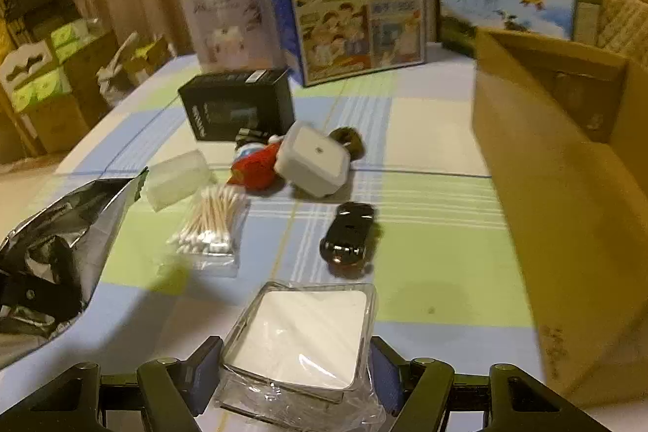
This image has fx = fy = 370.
Depth to the toy car at [347, 233], please.
A) 10.6 inches B) 20.1 inches C) 38.1 inches
A
What is the depth value of the cotton swabs at [209, 230]?
A) 5.1 inches B) 7.8 inches C) 12.0 inches
C
What would you say the width of the toy car at [347, 233] is?
A) 0.6 inches B) 1.2 inches C) 0.3 inches
B
Next, the distance between the carton at [590, 220] and the cotton swabs at [209, 230].
A) 46.1 inches B) 10.8 inches C) 22.3 inches D) 95.5 inches
B
How far do you reckon the toy car at [347, 233] is from the worktop at [433, 255]?
A) 1.4 inches B) 2.8 inches C) 5.6 inches D) 11.3 inches
B
